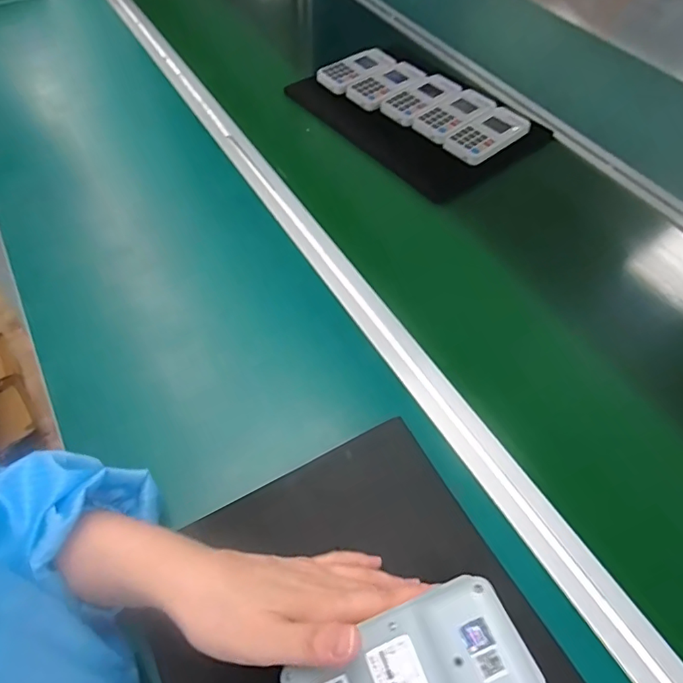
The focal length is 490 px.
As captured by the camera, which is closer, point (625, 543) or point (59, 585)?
point (59, 585)

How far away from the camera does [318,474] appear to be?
0.418 metres

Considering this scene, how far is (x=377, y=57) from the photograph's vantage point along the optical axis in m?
0.805

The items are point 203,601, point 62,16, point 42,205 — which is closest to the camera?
point 203,601

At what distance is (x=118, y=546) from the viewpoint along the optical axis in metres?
0.300

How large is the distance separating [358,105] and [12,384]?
89.9 cm

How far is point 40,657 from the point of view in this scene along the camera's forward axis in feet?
0.787

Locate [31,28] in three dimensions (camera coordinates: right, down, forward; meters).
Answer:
(-0.554, -0.559, 0.879)

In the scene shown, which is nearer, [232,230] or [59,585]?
[59,585]

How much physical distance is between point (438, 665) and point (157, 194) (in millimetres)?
587

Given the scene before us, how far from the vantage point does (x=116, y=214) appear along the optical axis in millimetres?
614

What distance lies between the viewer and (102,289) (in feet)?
1.776

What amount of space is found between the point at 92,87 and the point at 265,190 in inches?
14.28

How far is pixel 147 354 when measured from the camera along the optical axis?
51.6cm

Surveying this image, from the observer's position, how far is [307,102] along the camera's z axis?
79.2cm

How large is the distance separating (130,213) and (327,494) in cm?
42.9

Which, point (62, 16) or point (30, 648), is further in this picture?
point (62, 16)

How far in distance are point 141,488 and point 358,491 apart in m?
0.171

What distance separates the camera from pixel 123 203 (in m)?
0.623

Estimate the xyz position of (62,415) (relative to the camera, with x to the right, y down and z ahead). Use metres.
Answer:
(-0.259, 0.069, 0.458)

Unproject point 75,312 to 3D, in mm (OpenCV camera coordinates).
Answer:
(-278, -30, 515)

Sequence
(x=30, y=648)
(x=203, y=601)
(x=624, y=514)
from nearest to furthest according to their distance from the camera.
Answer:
(x=30, y=648) → (x=203, y=601) → (x=624, y=514)

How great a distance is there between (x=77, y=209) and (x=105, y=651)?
516mm
